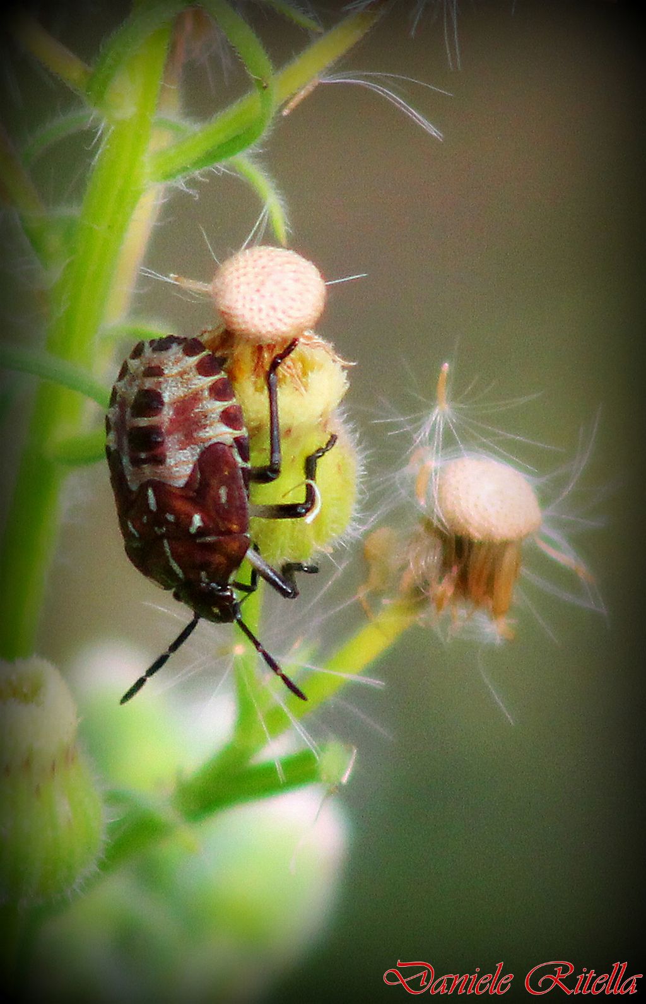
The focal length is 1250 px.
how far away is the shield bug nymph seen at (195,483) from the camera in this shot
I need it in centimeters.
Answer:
The depth is 3.9 cm.
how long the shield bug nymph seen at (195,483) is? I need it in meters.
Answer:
About 0.011 m, I think.
